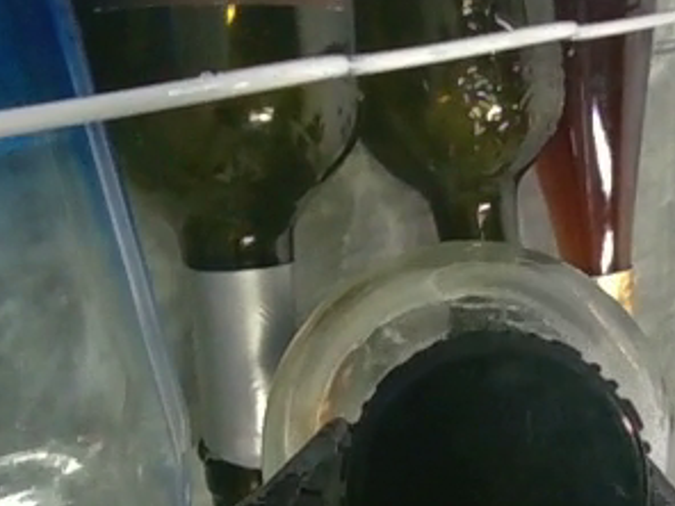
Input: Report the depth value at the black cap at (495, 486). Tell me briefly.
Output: The camera sees the black cap at (495, 486) at a depth of 11 centimeters.
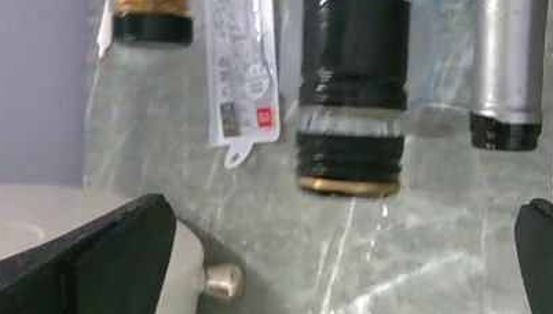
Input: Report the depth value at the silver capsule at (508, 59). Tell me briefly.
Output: The camera sees the silver capsule at (508, 59) at a depth of 22 centimeters.
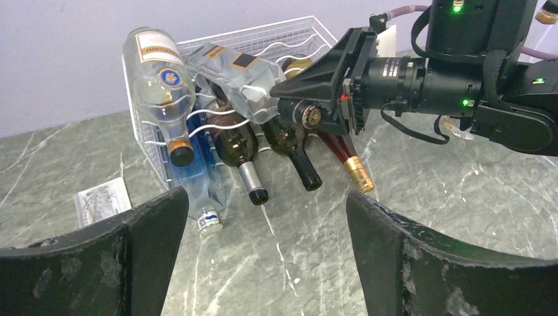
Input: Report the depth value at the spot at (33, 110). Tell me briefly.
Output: The camera sees the spot at (33, 110) at a depth of 55 centimeters.
